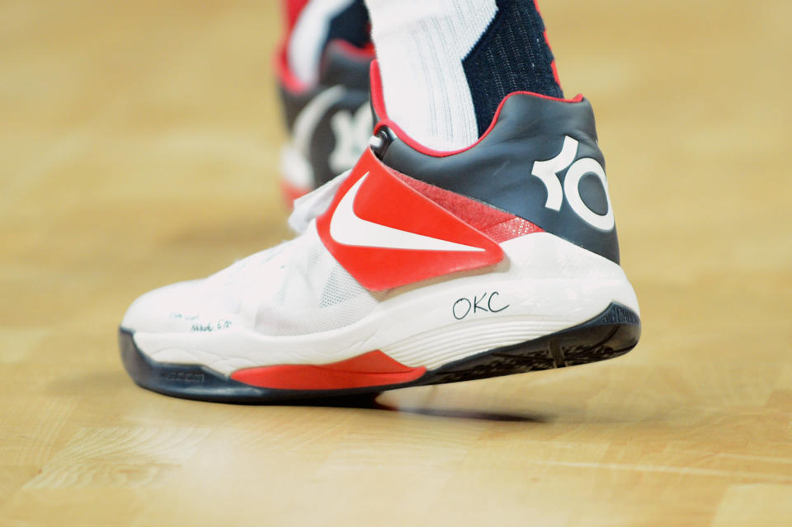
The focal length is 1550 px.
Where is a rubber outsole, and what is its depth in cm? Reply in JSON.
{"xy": [482, 365], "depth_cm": 99.4}
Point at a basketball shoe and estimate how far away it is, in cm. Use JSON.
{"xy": [408, 272], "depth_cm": 100.2}
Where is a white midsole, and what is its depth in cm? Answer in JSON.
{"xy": [435, 315], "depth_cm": 100.0}
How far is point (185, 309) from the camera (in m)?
1.099
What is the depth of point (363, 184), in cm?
103.0
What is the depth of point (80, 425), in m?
1.034
